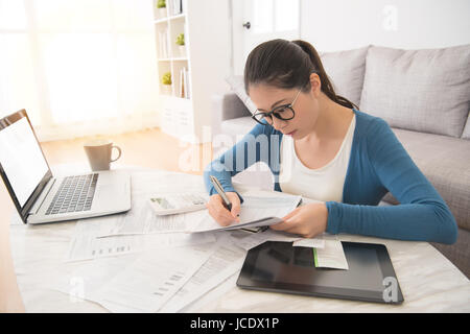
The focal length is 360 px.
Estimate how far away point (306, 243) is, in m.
0.696
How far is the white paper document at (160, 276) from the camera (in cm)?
60.3
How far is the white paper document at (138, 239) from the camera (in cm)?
73.8
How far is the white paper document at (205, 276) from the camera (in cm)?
61.8
